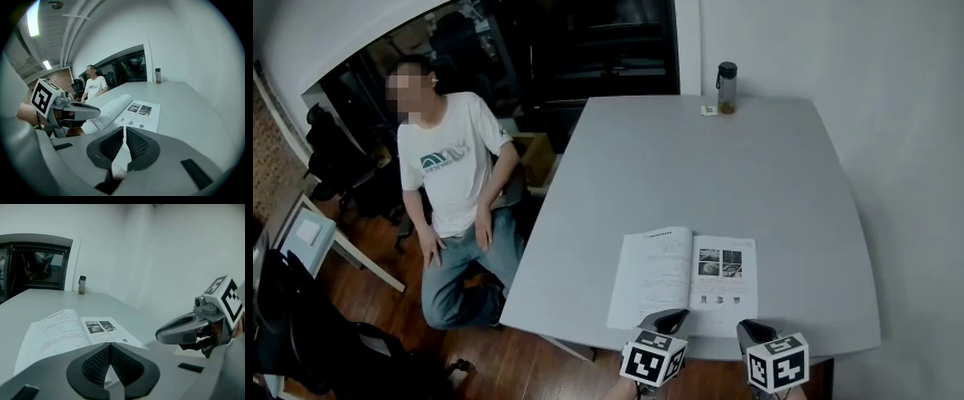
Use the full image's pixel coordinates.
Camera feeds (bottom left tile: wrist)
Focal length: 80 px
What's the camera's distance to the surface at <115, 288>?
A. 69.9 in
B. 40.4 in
B
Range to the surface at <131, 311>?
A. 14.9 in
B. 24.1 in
B
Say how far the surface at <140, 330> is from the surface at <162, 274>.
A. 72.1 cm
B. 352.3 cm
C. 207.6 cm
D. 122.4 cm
A
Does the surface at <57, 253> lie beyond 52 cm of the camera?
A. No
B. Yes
B
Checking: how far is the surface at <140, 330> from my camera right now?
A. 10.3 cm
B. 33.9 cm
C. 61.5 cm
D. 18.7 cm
B
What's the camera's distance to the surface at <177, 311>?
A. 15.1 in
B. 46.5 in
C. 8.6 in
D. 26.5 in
D
